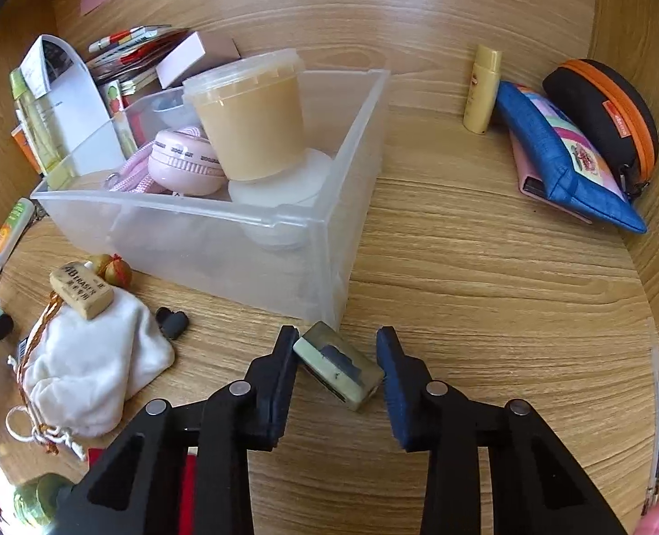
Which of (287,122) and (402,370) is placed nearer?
(402,370)

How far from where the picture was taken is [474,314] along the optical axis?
135 millimetres

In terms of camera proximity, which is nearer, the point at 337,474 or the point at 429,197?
the point at 337,474

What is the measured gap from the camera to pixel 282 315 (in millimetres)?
141

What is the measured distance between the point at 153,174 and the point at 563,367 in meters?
0.281

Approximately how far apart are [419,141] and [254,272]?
8.50 inches

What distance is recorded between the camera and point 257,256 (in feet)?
0.307

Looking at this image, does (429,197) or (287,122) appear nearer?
(287,122)

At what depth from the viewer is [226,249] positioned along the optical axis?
0.097 meters

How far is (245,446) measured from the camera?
0.204ft

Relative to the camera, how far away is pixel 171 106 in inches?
8.78

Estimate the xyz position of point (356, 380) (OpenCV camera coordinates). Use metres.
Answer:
(0.009, 0.038, 0.091)

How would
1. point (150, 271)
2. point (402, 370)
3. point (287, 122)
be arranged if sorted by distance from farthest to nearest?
1. point (150, 271)
2. point (287, 122)
3. point (402, 370)

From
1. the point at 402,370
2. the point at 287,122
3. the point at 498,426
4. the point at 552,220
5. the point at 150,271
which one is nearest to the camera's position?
the point at 498,426

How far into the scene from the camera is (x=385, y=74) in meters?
0.153

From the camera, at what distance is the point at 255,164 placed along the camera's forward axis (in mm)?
140

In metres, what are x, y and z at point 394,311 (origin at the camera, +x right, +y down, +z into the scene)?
(0.033, 0.022, 0.140)

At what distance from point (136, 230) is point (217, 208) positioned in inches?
2.53

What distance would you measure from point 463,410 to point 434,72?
0.330 meters

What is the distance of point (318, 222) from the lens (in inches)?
2.77

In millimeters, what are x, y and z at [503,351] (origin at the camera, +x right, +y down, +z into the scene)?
(89, 43, 120)

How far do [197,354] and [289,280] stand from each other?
72mm

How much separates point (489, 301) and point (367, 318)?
0.070 metres
